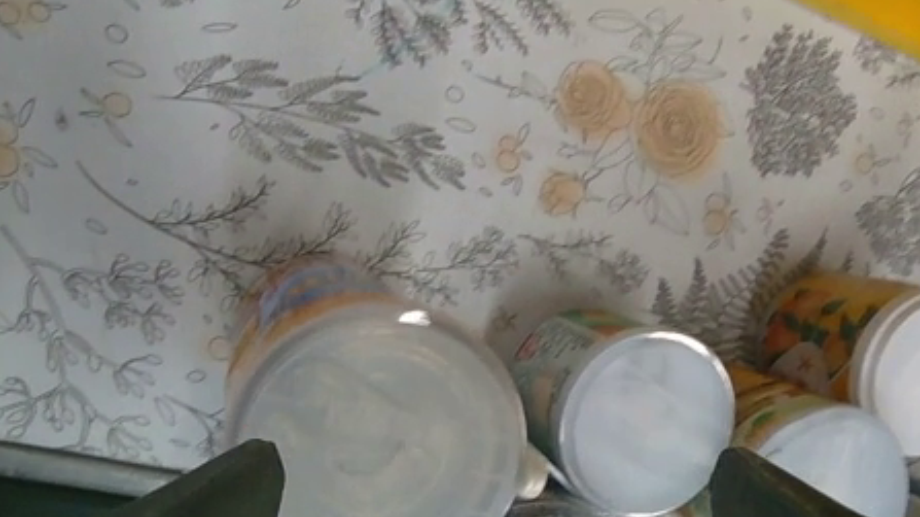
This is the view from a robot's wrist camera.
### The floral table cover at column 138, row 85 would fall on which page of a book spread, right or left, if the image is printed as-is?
left

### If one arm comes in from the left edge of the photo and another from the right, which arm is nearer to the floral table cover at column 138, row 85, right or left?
left

